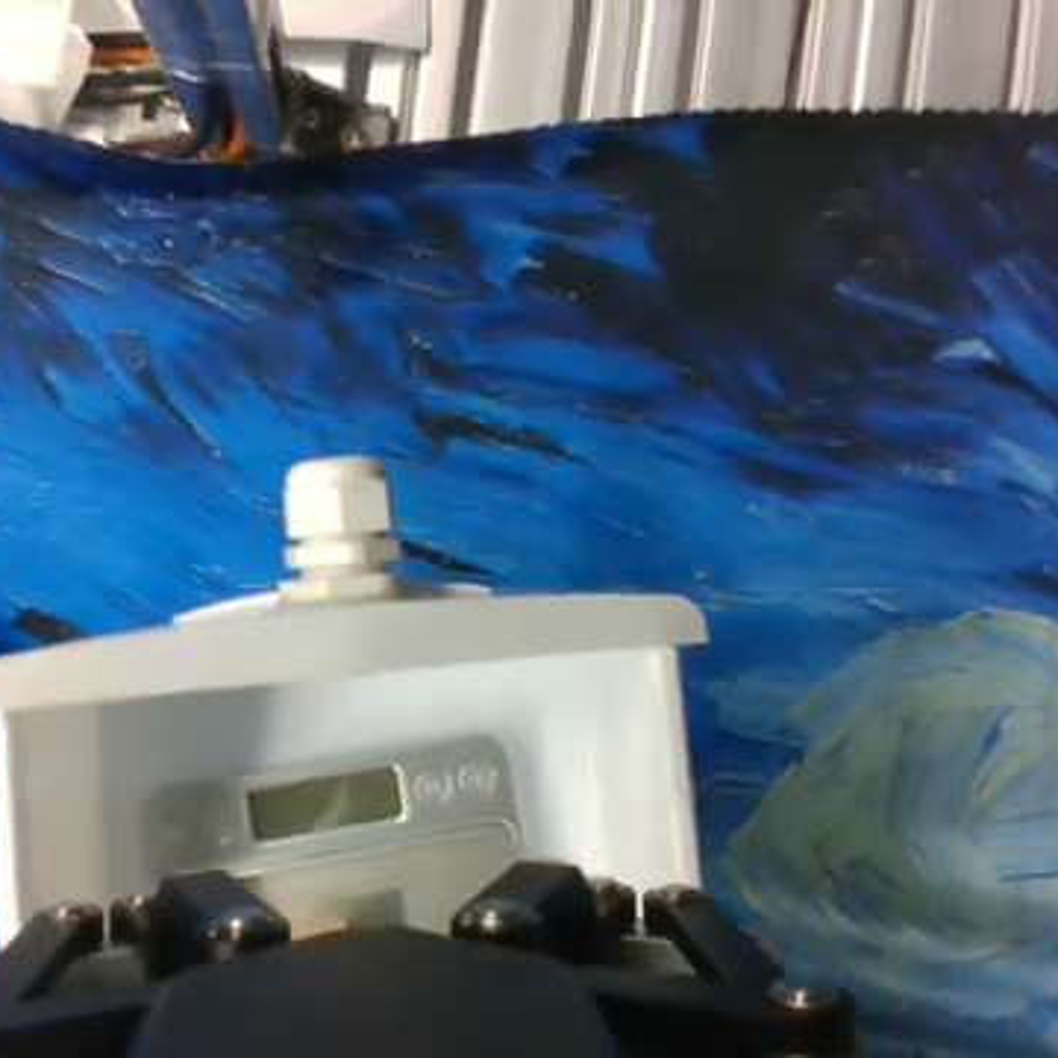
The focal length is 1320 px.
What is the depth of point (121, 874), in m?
0.369
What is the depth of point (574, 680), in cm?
37.6
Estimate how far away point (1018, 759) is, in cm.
48.8
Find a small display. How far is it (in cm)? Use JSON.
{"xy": [357, 797], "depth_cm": 36.9}
